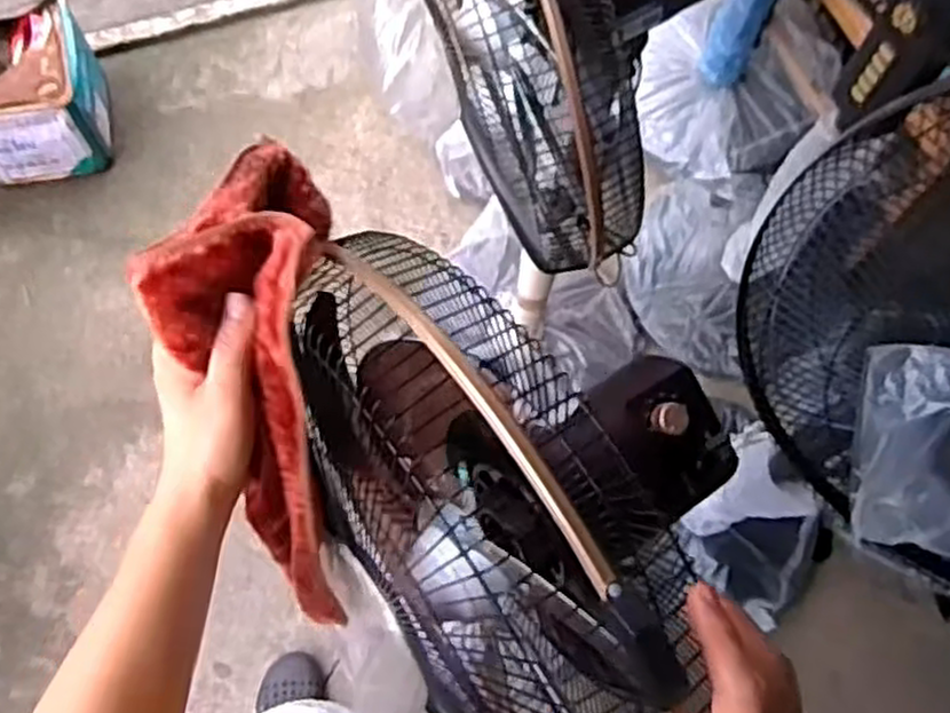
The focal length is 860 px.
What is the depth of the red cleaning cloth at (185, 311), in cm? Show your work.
Edges: (284, 146), (303, 612)
Actual size ~ 26.8 cm
Size in the image = sqrt((303 - 284)**2 + (612 - 146)**2) = 466 px
Depth = focal length * actual size / size in the image = 860 * 26.8 / 466 = 49.5 cm
